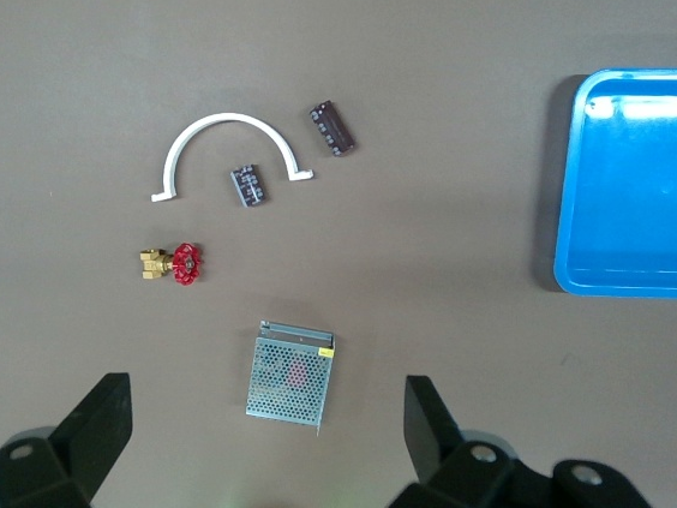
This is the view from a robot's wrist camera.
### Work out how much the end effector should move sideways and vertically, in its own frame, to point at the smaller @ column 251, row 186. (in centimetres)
4.5 centimetres to the left / 7.3 centimetres up

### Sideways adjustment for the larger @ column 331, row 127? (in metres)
0.051 metres to the right

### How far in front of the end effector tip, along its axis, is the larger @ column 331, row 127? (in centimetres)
Approximately 39.5 centimetres

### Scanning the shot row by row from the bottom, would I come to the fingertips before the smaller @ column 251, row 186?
Yes

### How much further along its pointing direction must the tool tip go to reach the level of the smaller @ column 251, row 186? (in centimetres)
Approximately 40.4 centimetres

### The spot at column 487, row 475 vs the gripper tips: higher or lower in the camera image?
Lower

